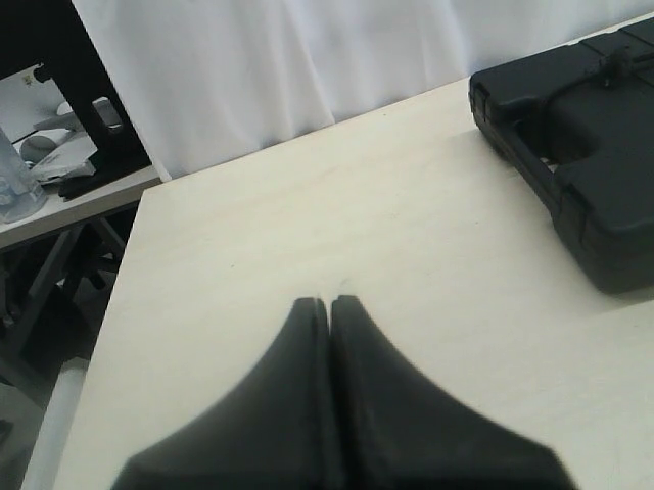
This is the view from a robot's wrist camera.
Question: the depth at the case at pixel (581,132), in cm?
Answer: 38.8 cm.

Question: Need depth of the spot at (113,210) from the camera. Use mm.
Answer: 715 mm.

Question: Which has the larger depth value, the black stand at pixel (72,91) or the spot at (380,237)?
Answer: The black stand at pixel (72,91).

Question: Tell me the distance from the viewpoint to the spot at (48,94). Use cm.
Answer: 105.2 cm.

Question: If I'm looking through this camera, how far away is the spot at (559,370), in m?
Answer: 0.295 m.

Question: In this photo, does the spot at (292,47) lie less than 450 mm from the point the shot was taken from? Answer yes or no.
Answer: No.

